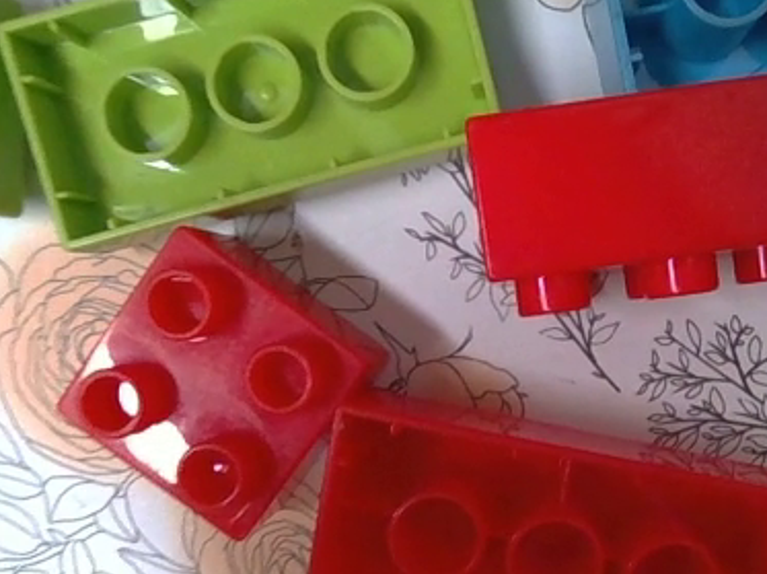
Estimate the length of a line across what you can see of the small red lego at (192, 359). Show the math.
True size ≈ 3.2 cm
Edge pixels: (122, 309), (314, 447)
Apparent size = √((314 − 122)² + (447 − 309)²) = 236 px
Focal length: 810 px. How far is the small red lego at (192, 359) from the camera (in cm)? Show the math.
Depth = focal length × true size ÷ apparent size = 810 × 3.2 ÷ 236 = 11.0 cm
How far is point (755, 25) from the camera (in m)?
0.110
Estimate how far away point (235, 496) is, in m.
0.109
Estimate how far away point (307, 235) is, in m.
0.124
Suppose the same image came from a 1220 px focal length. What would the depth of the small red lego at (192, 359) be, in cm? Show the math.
Depth = focal length × true size ÷ apparent size = 1220 × 3.2 ÷ 236 = 16.5 cm
